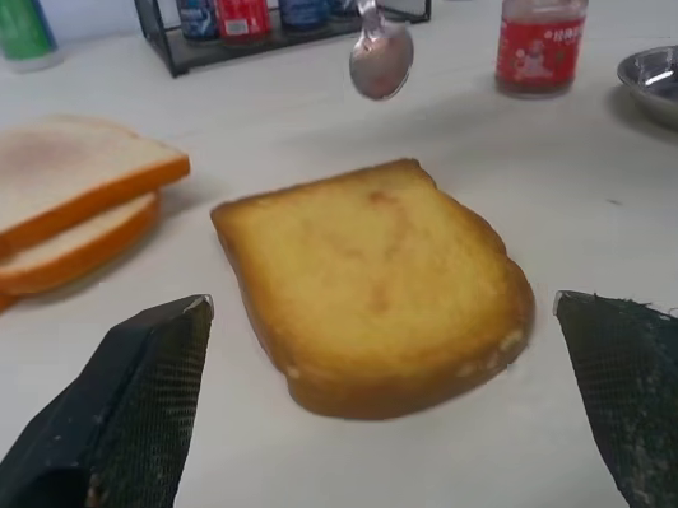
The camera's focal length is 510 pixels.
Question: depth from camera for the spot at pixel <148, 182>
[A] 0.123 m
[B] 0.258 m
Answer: B

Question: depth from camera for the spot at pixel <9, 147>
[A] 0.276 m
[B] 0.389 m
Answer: A

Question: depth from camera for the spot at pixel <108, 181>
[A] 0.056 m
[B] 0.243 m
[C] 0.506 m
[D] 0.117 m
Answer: B

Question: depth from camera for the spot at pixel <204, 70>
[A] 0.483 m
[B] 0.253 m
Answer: A

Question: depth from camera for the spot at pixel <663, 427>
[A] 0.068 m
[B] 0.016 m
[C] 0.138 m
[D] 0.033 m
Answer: A

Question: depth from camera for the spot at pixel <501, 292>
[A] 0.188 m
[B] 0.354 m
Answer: A

